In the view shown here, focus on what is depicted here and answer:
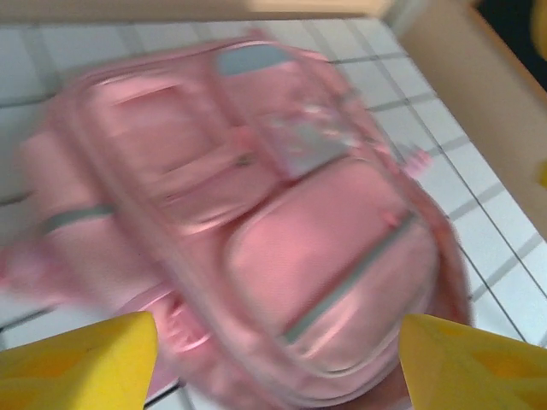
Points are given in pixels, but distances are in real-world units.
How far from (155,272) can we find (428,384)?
0.721 ft

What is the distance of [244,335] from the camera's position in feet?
0.831

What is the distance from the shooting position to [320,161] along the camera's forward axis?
1.163 feet

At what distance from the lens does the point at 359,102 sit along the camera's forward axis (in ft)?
1.489

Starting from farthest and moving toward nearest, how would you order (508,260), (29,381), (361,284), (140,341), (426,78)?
(426,78) > (508,260) > (361,284) > (140,341) > (29,381)

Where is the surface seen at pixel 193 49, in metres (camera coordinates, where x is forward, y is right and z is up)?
(0.357, -0.083, 0.167)

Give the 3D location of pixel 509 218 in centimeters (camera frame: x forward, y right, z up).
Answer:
(54.3, 38.6, -1.8)

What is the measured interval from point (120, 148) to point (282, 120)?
166 millimetres

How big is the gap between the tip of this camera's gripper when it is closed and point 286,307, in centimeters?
17.7

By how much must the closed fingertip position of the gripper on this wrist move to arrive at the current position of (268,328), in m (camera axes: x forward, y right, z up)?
(0.161, -0.004, -0.057)

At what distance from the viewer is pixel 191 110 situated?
32.3cm

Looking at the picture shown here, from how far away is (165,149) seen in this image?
29.4cm

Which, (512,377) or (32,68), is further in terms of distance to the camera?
(32,68)

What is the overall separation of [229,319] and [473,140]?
612mm

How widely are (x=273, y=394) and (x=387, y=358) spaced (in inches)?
4.08

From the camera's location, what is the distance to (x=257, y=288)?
0.263m

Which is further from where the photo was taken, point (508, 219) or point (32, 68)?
point (508, 219)

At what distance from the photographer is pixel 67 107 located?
274mm

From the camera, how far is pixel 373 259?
31.6cm

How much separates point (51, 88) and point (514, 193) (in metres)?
0.730

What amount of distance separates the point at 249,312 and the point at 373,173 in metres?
0.209

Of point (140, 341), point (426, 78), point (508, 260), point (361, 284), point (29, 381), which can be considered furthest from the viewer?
point (426, 78)

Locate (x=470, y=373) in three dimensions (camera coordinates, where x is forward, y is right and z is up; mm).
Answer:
(63, 37, -31)

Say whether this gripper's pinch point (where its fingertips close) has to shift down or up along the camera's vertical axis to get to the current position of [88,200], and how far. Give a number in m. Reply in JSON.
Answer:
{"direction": "up", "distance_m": 0.039}

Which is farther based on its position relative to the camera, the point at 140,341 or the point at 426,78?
the point at 426,78

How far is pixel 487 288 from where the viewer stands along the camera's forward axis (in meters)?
0.454

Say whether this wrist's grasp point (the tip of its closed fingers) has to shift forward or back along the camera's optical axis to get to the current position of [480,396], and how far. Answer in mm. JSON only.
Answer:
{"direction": "back", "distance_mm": 34}
